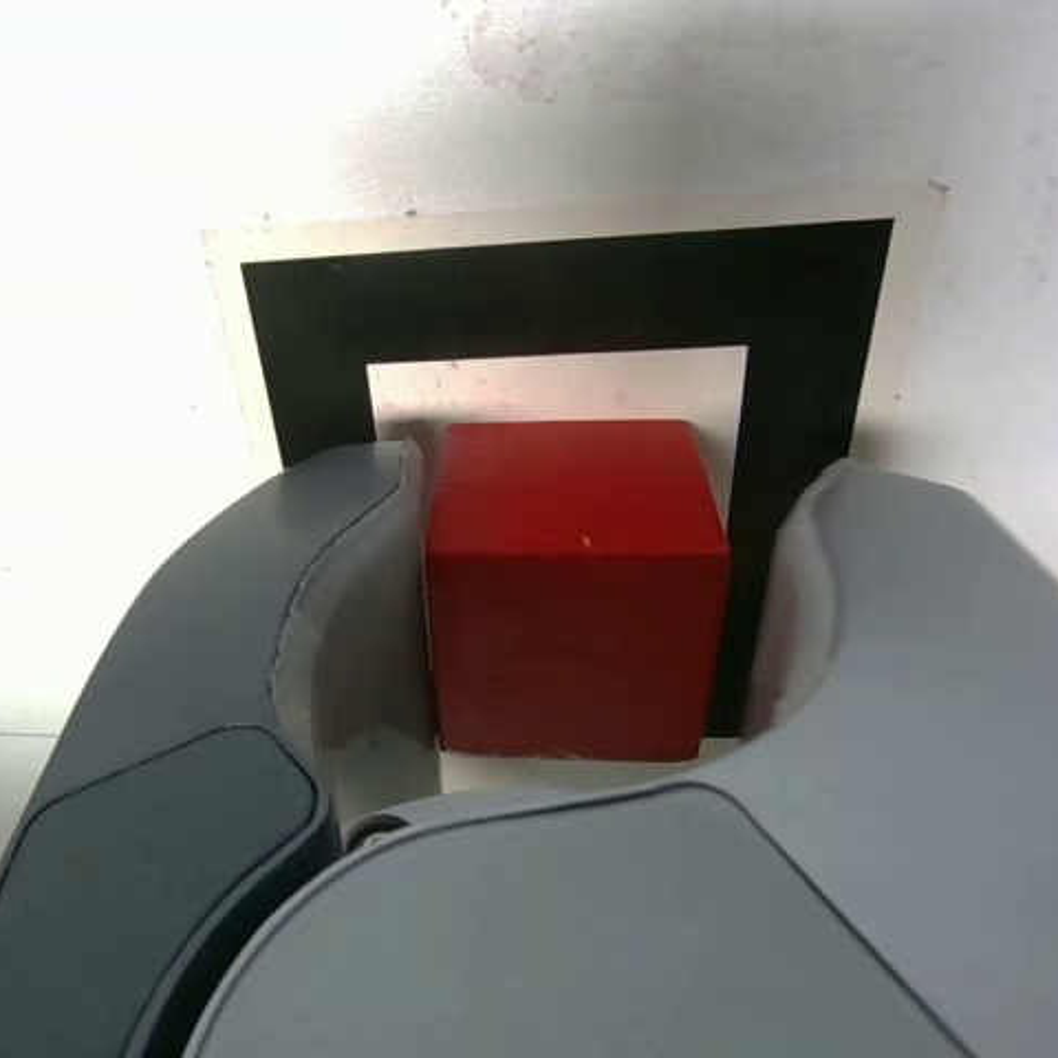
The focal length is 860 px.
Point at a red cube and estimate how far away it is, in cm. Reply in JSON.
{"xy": [576, 578], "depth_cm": 11.5}
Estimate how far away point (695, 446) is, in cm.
13.4
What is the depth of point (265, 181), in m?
0.130
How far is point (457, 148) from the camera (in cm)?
12.4
